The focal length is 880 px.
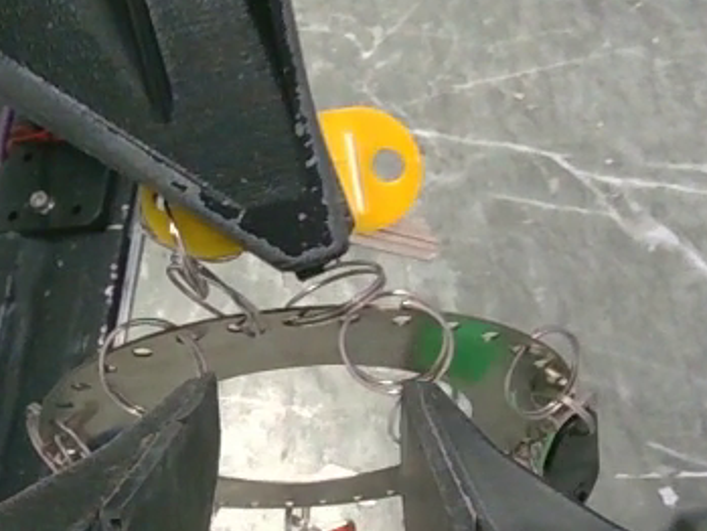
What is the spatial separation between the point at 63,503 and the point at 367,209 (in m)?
0.08

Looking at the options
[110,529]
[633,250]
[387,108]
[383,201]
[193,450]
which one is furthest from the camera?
[387,108]

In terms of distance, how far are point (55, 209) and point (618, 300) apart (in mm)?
304

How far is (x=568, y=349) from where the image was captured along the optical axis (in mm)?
389

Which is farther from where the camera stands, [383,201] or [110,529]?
[383,201]

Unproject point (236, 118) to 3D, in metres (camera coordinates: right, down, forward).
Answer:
(-0.019, -0.024, 0.144)

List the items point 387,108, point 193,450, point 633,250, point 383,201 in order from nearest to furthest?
point 193,450
point 383,201
point 633,250
point 387,108

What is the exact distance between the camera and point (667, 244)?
40.4 centimetres

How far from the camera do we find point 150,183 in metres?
0.14

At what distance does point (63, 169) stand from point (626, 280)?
31.3 centimetres

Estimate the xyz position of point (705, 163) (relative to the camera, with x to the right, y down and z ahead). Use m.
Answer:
(0.167, -0.048, 0.419)

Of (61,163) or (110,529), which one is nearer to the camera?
(110,529)

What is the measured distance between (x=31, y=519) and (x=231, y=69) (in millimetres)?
81

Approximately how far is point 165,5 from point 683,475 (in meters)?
0.30

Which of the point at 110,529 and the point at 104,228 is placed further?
the point at 104,228

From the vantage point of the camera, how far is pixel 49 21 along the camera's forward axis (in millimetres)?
138

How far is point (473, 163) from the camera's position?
45.0 centimetres

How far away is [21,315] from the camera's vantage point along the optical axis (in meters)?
0.47

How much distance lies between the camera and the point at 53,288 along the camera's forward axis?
0.47m

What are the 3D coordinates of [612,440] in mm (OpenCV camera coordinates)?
(108, 73, 367)

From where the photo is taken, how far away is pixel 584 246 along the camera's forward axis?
0.41 meters

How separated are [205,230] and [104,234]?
35.1 cm

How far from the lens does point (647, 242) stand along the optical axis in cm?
40.7
